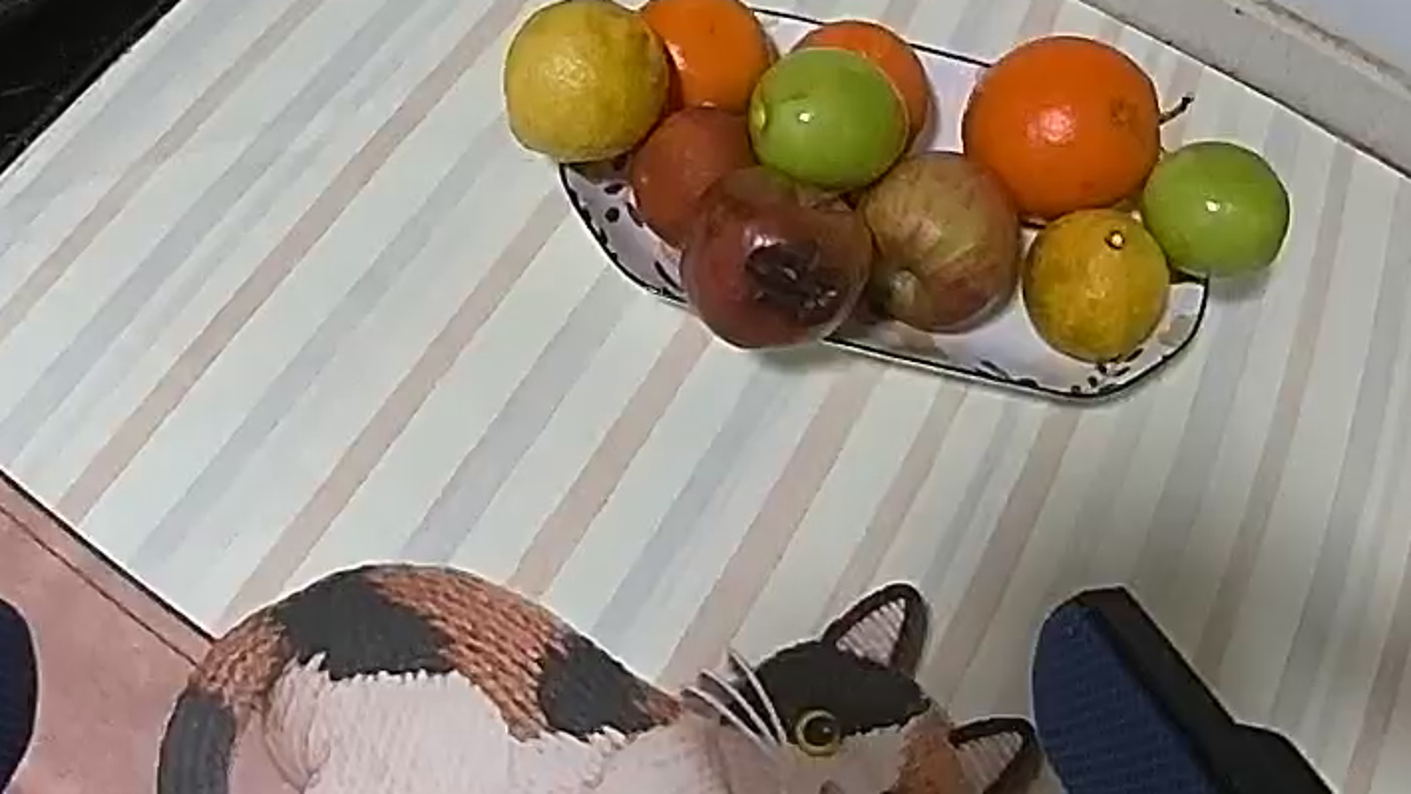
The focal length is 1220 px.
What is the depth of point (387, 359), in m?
0.476
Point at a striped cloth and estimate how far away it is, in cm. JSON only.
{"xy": [271, 319], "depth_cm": 48.8}
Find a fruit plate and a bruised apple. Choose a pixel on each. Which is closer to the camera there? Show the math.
Fruit plate: pixel (1000, 347), depth ≈ 45.6 cm
Bruised apple: pixel (779, 257), depth ≈ 39.5 cm
Compare the depths: 39.5 < 45.6
Answer: bruised apple
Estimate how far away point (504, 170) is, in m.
0.525
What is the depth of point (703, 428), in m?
0.457
